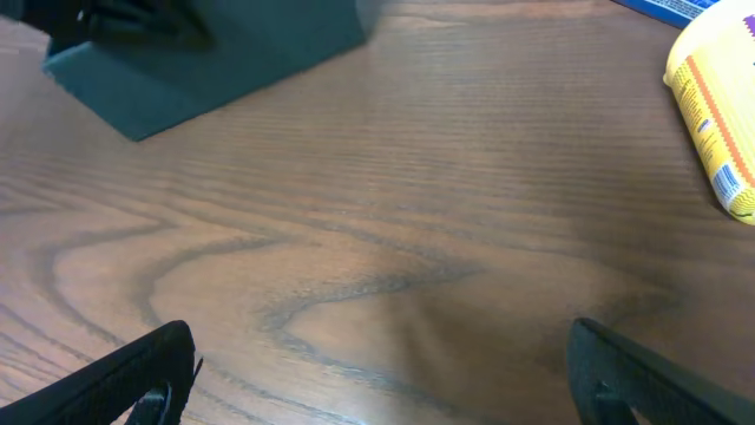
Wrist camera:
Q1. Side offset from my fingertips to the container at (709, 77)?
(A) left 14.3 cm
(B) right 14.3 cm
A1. (B) right 14.3 cm

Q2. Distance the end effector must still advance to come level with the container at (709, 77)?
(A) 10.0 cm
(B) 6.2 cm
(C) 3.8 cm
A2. (A) 10.0 cm

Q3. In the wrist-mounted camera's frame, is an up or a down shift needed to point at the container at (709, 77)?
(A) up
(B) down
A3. (A) up

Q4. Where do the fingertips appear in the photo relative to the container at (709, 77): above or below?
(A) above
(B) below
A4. (B) below

